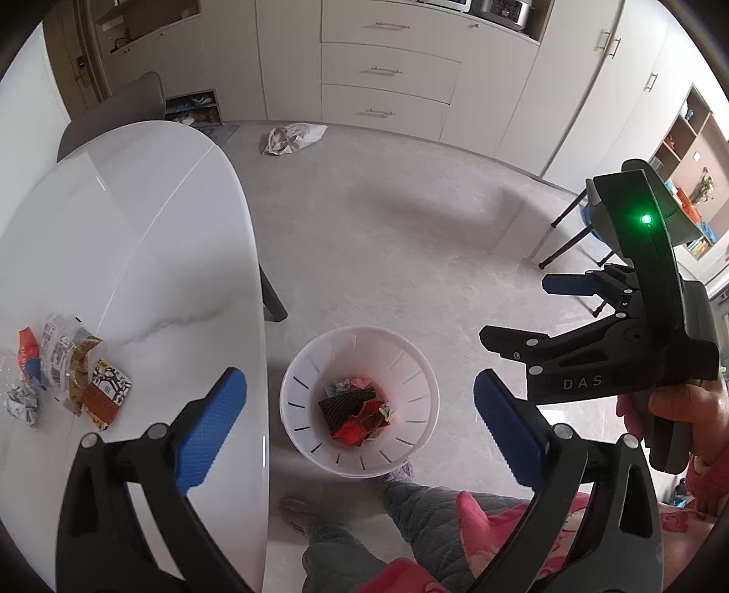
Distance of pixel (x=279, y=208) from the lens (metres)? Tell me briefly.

1.28 metres.

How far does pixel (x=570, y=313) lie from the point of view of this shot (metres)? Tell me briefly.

It's 1.14 metres away.

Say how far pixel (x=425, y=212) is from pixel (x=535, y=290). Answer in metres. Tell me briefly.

0.67 metres or so.

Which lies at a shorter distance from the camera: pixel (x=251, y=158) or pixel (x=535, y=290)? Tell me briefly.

It looks like pixel (x=535, y=290) is nearer.

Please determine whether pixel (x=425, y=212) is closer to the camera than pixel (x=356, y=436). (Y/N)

N

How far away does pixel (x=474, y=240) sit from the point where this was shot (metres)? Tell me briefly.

I'd estimate 1.28 metres.

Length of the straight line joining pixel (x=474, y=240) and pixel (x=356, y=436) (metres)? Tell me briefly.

It's about 1.09 metres.

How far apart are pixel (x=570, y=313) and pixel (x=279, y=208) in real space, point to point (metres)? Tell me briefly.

Approximately 1.57 metres.

